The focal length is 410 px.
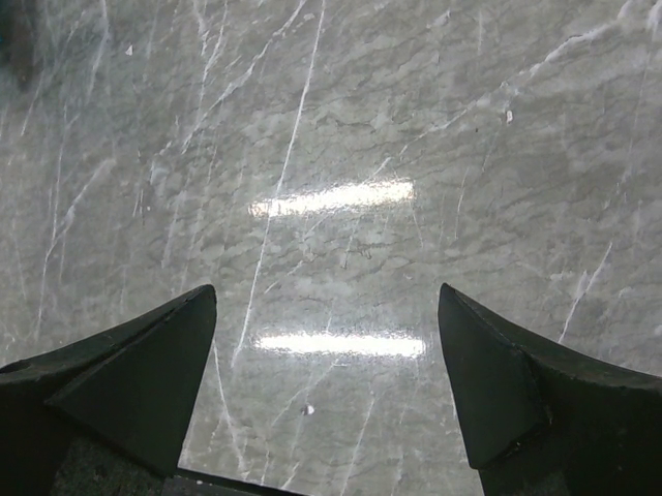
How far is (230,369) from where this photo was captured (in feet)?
1.187

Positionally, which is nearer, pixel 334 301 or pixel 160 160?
pixel 334 301

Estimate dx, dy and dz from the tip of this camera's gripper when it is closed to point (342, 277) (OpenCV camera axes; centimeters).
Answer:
(0.8, 0.6, 16.4)

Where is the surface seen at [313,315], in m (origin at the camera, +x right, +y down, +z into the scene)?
(-0.020, 0.056, 0.325)

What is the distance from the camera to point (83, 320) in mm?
443

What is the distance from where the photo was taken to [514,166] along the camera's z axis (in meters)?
0.262

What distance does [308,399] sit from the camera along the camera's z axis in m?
0.329

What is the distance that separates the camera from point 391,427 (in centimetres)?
30.1

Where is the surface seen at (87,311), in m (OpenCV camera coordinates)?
(-0.275, 0.072, 0.440)

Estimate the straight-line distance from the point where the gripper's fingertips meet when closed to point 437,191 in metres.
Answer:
0.162

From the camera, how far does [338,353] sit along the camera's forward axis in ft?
1.041

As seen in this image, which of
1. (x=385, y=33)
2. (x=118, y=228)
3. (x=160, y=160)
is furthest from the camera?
(x=118, y=228)

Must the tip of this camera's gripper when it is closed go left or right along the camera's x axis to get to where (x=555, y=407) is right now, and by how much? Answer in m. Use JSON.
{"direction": "right", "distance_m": 0.041}

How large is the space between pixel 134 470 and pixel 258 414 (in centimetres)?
27.7

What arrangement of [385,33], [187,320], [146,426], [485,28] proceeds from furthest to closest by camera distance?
[385,33]
[485,28]
[187,320]
[146,426]

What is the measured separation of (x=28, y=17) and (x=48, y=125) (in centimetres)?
13.1

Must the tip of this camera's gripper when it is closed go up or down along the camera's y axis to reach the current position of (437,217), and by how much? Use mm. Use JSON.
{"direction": "up", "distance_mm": 38}

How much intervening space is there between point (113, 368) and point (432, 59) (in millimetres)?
275

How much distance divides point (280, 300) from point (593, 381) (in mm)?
289

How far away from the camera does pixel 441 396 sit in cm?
28.6

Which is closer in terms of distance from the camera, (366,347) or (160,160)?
(366,347)

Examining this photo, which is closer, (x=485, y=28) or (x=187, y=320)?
(x=187, y=320)

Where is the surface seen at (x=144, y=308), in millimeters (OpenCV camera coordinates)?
(-194, 62, 404)

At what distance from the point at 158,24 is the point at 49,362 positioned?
0.402 m

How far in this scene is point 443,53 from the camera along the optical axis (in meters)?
0.278

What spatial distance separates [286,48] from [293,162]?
0.307ft

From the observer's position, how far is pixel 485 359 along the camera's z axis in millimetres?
99
